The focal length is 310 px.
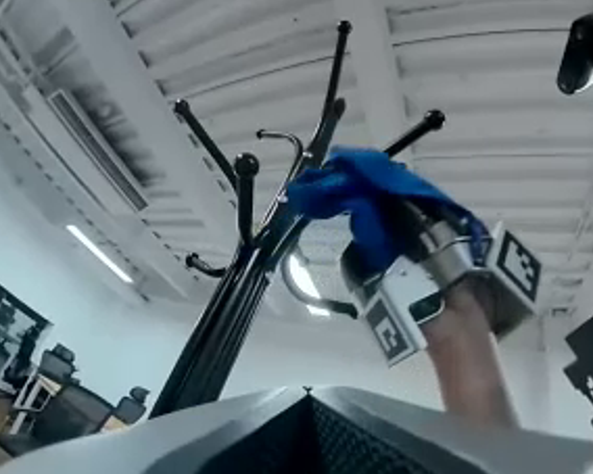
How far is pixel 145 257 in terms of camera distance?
13.777 feet

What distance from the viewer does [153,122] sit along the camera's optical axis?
7.386 ft

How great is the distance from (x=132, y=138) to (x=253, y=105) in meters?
1.455

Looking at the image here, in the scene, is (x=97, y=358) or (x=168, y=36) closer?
(x=168, y=36)

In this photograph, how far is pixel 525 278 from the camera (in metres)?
0.233

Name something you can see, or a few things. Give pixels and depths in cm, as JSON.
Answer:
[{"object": "pole", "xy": [236, 301], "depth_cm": 30.0}]

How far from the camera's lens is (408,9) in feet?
4.361

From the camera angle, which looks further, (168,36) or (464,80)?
(168,36)

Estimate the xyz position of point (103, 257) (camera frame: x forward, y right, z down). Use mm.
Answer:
(4045, -2726, 303)

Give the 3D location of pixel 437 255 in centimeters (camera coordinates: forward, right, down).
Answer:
(24.4, 11.5, 1.6)

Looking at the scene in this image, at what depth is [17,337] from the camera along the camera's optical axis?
379.3cm

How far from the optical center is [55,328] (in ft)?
13.910

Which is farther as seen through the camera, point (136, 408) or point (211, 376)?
point (136, 408)

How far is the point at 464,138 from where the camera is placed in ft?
5.820

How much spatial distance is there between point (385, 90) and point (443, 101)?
44.3 cm

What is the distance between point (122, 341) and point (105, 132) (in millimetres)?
3407

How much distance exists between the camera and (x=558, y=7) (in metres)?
1.023

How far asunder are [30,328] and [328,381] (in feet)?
14.893
